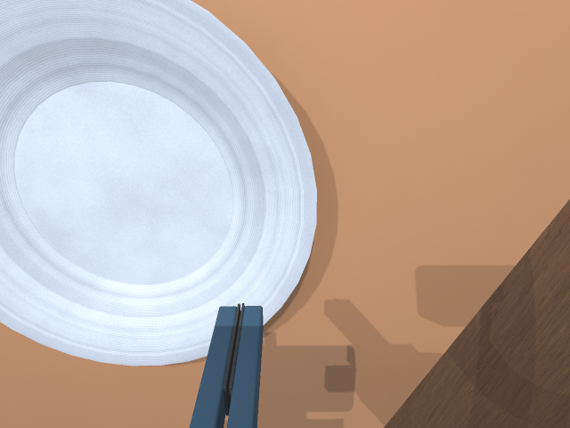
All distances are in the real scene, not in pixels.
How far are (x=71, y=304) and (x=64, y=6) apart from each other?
0.482ft

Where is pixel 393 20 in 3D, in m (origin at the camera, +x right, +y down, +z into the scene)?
(0.046, -0.082, 0.149)

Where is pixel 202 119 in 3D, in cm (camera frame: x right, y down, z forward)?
(-3.8, -4.3, 16.1)

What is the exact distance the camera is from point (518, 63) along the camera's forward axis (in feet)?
0.509

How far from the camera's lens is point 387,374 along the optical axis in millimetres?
232

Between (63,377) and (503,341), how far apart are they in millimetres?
1201

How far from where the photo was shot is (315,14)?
0.148 m

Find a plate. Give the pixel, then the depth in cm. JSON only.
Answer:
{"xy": [142, 178], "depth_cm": 17.4}

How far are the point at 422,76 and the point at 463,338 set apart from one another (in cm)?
112.1

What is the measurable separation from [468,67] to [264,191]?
107mm

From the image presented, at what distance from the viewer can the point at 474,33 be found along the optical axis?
0.493ft

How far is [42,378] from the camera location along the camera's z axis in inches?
9.29

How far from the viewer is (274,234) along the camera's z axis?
0.173 metres

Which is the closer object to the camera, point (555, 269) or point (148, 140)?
point (148, 140)

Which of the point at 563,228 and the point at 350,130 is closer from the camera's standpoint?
the point at 350,130

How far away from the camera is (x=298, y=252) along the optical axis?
0.169 meters

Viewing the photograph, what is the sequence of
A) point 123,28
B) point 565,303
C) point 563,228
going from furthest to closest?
point 565,303 → point 563,228 → point 123,28

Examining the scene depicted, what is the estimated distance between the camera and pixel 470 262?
7.75 inches
